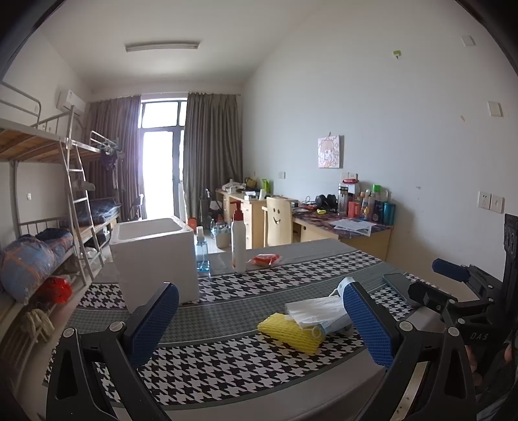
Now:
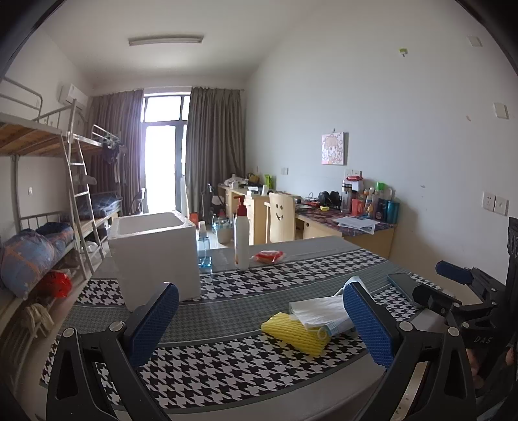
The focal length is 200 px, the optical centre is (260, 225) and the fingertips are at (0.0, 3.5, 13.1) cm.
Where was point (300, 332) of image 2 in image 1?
[295, 331]
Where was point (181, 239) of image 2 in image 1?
[179, 243]
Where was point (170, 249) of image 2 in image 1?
[169, 253]
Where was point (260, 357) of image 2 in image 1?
[257, 355]
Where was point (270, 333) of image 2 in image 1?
[266, 332]
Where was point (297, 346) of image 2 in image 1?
[292, 344]
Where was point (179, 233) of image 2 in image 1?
[177, 238]
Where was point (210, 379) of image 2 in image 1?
[209, 377]
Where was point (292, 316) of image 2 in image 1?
[288, 316]
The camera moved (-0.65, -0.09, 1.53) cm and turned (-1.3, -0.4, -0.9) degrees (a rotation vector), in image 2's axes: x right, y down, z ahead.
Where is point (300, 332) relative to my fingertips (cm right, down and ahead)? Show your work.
In image 1: (295, 331)
Lens distortion: too large to triangulate
Depth by eye ≈ 27.9 cm
Right of the camera ≈ 6.3 cm
Down from the camera ≈ 16.8 cm
From the fingertips = (right, down, depth) − fingertips = (6.3, 16.8, 27.9) − (0.0, 3.5, 13.1) = (6.3, 13.3, 14.8) cm
Is that point where the fingertips would close? no
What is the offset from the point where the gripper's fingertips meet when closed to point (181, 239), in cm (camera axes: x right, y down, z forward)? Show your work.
In image 1: (179, 243)
Lens distortion: small
Corrected for the turn = (179, 243) rotated by (1.3, 0.4, 0.9) degrees = (181, 237)
Parallax in y = 237 − 239 = -2 px, too small to triangulate
Depth by eye ≈ 35.0 cm
Right of the camera ≈ -14.7 cm
Down from the camera ≈ 2.5 cm
From the fingertips = (right, down, depth) − fingertips = (-14.7, 2.5, 35.0) − (0.0, 3.5, 13.1) = (-14.7, -1.0, 21.9) cm
Is that point where the fingertips would close? no
